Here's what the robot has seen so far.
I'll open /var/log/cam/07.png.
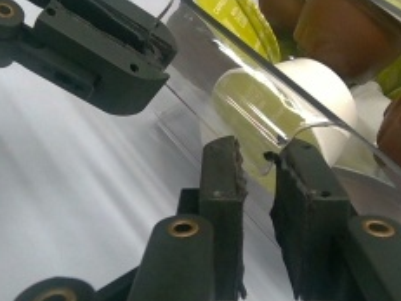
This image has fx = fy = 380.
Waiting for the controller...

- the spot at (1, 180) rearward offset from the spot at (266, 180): 9.4 centimeters
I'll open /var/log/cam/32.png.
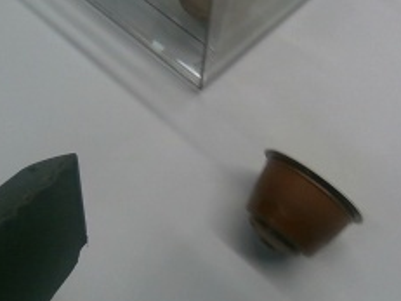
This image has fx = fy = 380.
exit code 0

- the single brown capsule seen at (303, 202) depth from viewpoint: 15.3 centimeters
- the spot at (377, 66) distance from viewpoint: 24.5 centimeters
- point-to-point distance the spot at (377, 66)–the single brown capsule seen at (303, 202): 14.3 centimeters
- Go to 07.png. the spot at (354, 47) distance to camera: 12.5 centimeters
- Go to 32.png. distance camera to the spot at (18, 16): 24.3 centimeters
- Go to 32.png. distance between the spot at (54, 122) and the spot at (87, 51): 5.3 centimeters
